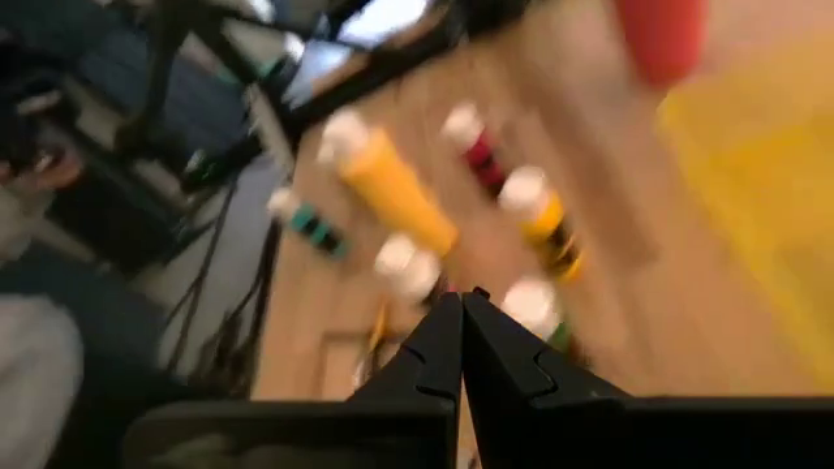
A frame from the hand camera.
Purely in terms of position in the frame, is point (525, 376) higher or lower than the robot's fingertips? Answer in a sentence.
Point (525, 376) is lower in the frame.
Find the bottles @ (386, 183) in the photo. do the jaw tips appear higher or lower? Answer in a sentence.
In the photo, the jaw tips appear lower than the bottles @ (386, 183).
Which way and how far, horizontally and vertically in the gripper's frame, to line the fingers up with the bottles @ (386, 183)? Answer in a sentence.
It's 0.042 m to the left and 0.023 m down in the gripper's frame.
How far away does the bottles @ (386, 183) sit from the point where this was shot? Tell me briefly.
Roughly 0.335 m from the viewpoint.
